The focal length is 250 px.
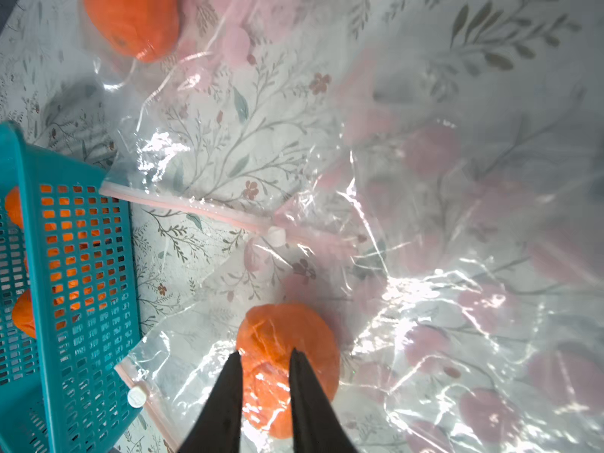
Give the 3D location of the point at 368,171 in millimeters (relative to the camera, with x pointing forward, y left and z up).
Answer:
(172, -42, 33)

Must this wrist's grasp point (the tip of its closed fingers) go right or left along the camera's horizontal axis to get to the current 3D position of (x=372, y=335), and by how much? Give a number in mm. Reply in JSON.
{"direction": "right", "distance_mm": 58}

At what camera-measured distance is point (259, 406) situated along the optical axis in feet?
0.47

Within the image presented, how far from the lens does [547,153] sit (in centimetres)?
13.8

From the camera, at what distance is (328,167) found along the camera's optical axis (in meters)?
0.18

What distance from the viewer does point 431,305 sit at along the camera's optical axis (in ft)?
0.54

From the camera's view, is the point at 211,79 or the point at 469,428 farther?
the point at 211,79

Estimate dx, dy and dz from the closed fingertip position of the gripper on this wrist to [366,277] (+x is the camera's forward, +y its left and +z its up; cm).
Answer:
(8.4, -5.4, 1.7)

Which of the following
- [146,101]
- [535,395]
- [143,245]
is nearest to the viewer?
[535,395]

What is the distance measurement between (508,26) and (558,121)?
0.05m

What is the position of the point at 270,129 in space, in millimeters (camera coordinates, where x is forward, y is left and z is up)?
(198, 26, 72)

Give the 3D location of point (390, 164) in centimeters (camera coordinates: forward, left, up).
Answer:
(16.6, -5.3, 3.6)

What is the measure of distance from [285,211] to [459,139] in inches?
4.56

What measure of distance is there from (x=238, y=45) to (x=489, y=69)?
17.3 centimetres

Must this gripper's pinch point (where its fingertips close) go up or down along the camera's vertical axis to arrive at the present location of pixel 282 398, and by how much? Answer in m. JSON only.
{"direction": "down", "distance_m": 0.040}

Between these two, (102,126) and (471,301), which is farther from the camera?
(102,126)

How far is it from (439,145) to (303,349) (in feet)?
0.44

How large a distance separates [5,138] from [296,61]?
10.67 inches

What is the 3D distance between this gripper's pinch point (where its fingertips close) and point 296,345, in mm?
53

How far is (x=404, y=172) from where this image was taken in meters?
0.16

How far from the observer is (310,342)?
0.15m

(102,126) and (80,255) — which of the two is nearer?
(80,255)

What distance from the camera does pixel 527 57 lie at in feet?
0.45

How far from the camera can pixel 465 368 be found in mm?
162

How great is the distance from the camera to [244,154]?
21.0 centimetres

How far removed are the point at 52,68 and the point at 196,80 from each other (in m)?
0.32

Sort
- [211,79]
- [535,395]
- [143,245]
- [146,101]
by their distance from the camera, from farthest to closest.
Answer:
[143,245]
[146,101]
[211,79]
[535,395]
